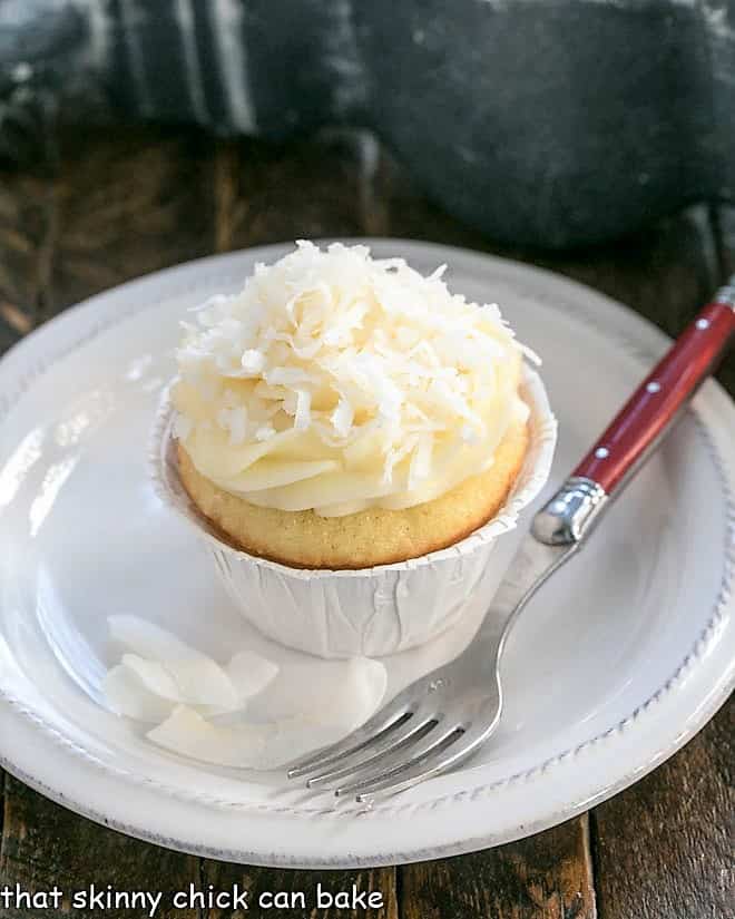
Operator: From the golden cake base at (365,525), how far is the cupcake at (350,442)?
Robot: 1.8 centimetres
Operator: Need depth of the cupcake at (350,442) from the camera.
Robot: 35.7 centimetres
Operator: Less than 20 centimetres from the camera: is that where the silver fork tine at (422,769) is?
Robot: no
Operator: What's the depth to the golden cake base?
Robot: 36.6 centimetres
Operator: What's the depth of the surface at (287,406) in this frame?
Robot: 36.0 centimetres
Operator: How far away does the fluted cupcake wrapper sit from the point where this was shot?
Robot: 37.1 centimetres
